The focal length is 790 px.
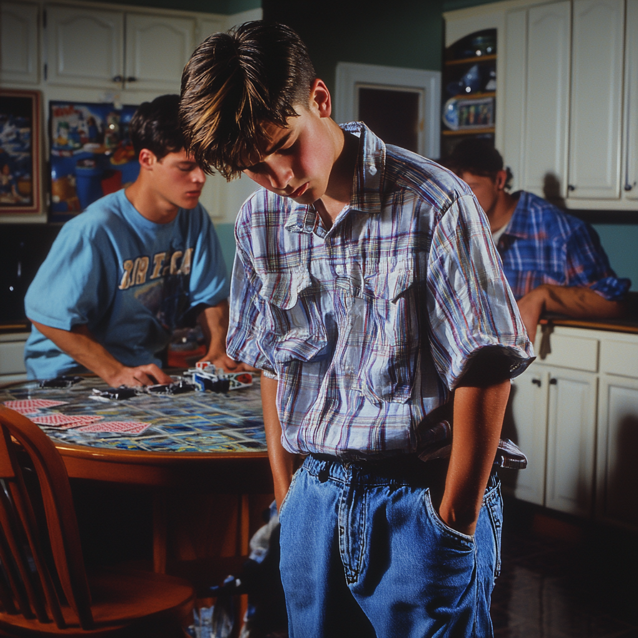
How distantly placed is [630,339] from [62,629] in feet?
8.33

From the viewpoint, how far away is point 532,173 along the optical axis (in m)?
4.19

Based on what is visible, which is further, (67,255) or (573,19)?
(573,19)

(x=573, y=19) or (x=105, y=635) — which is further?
(x=573, y=19)

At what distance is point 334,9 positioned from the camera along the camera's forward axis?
15.0 ft

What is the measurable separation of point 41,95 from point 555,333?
113 inches

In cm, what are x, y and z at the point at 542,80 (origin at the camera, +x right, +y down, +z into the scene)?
(116, -124, 411)

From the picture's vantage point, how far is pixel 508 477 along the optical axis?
149 inches

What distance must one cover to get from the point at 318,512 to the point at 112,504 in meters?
1.11

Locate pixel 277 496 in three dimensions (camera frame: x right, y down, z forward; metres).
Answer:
(-0.07, 0.29, 1.30)

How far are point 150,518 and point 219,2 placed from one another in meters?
3.56

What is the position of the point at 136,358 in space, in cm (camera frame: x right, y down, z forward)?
(-60, 13, 258)

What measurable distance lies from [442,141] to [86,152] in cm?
214

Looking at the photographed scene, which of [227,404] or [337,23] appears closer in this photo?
[227,404]

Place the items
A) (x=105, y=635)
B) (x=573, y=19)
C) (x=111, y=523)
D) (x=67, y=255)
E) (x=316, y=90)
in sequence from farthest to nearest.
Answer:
1. (x=573, y=19)
2. (x=67, y=255)
3. (x=111, y=523)
4. (x=105, y=635)
5. (x=316, y=90)

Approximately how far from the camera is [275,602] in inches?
99.3

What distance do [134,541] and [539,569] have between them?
1.78m

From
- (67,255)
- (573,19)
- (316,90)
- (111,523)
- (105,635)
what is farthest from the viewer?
(573,19)

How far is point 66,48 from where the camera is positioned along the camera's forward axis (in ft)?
13.8

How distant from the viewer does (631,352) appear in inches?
130

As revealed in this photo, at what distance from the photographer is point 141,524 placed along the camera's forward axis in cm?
212

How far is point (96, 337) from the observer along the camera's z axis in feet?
8.29

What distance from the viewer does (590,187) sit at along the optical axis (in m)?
3.95
